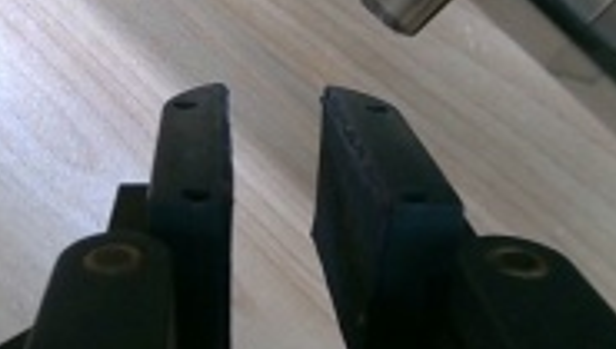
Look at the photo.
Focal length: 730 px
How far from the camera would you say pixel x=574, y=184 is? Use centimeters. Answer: The camera is 17.3 centimeters from pixel x=574, y=184.
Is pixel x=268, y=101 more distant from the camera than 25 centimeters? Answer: nope
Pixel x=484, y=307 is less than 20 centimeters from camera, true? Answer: yep
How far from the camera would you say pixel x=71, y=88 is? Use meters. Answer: It's roughly 0.165 meters from the lens.
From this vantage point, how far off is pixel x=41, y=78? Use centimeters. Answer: Roughly 16.4 centimeters from the viewpoint.
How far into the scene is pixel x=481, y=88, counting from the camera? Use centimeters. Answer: It's 16.9 centimeters away.
